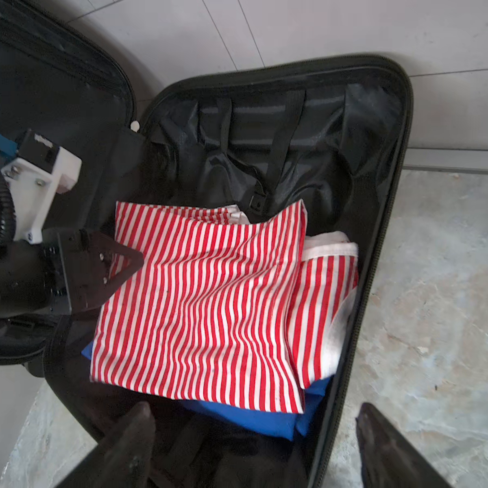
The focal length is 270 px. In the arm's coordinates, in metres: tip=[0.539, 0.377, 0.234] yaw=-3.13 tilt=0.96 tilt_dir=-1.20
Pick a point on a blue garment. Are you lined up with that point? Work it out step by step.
Blue garment: pixel (276, 424)
Where the gripper would land, going straight down: (324, 402)
Offset right in the picture ≈ -0.043 m
Offset up in the picture ≈ -0.017 m
Picture right, in the arm's axes = (cos(yaw), sin(yaw)) = (cos(-3.13), sin(-3.13)) = (-1.000, -0.012)
Picture up, in the arm's axes = (-sin(yaw), cos(yaw)) = (0.012, -1.000)
Move = offset right * picture right + offset up * picture up = -0.043 * (-1.000, -0.012) + (-0.017) * (0.012, -1.000) = (0.043, 0.018) m
Target = tip + move = (0.539, 0.377) + (0.043, 0.018) = (0.582, 0.395) m
Distance to move = sqrt(0.043^2 + 0.018^2) = 0.047 m
Lined up (within 0.02 m)? 0.047 >= 0.02, so no
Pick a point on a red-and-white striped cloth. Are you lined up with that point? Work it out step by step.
Red-and-white striped cloth: pixel (190, 338)
Where the gripper would land, going straight down: (324, 402)
Offset right in the picture ≈ -0.130 m
Offset up in the picture ≈ 0.055 m
Picture right, in the arm's axes = (cos(yaw), sin(yaw)) = (cos(-3.13), sin(-3.13)) = (-1.000, -0.012)
Picture up, in the arm's axes = (-sin(yaw), cos(yaw)) = (0.012, -1.000)
Move = offset right * picture right + offset up * picture up = -0.130 * (-1.000, -0.012) + 0.055 * (0.012, -1.000) = (0.131, -0.053) m
Target = tip + move = (0.539, 0.377) + (0.131, -0.053) = (0.670, 0.324) m
Distance to move = sqrt(0.131^2 + (-0.053)^2) = 0.141 m
Lined up (within 0.02 m)? 0.141 >= 0.02, so no
